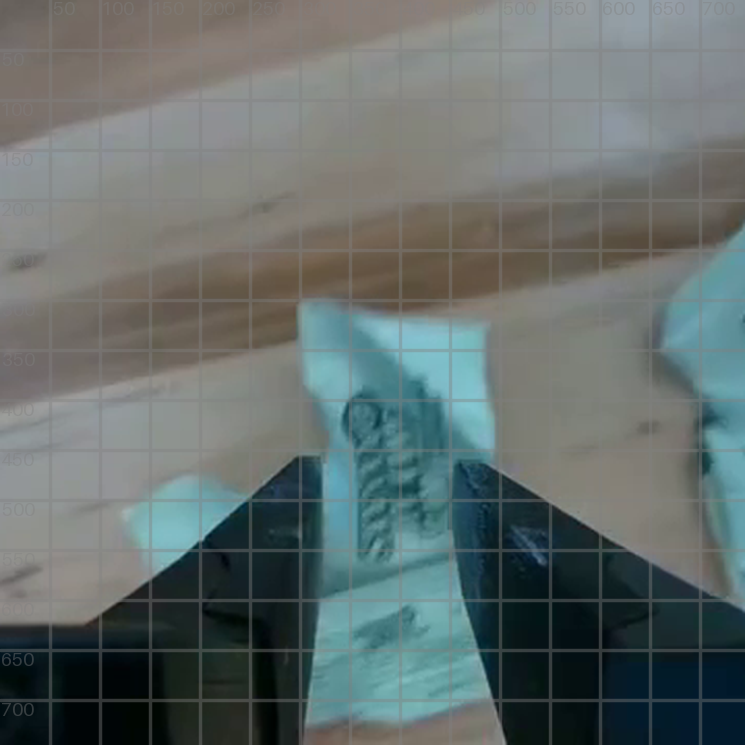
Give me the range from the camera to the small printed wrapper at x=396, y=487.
Around 12.0 centimetres.
